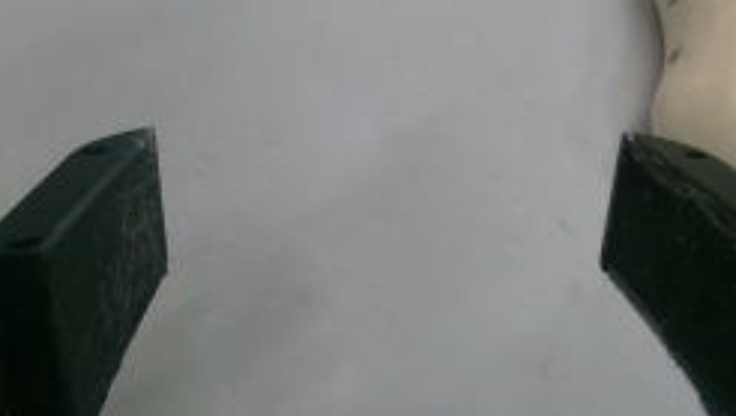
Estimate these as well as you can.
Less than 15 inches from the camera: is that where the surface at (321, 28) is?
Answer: Yes
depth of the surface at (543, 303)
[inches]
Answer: About 6.1 inches
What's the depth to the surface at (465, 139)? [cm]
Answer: About 16.8 centimeters
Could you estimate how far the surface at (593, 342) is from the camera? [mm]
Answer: About 154 millimeters
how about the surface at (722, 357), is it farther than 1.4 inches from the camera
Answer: Yes
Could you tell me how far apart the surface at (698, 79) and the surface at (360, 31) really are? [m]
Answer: About 0.087 meters
